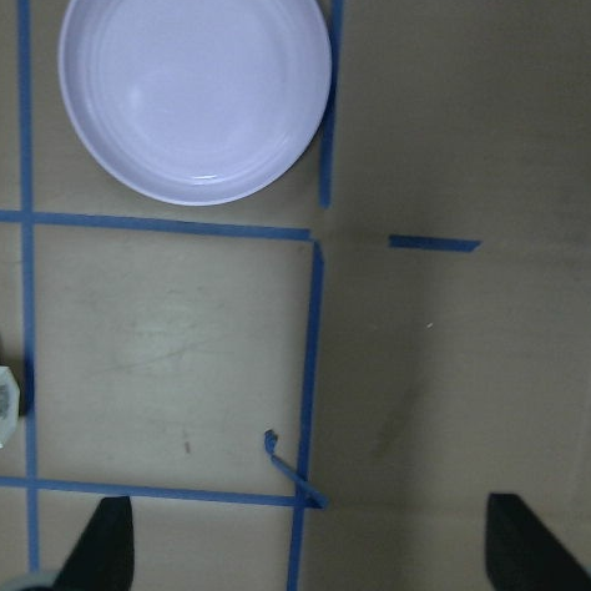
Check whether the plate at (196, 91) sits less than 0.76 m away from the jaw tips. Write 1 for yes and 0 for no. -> 1
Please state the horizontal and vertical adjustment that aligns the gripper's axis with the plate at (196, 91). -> left: 0.068 m and up: 0.183 m
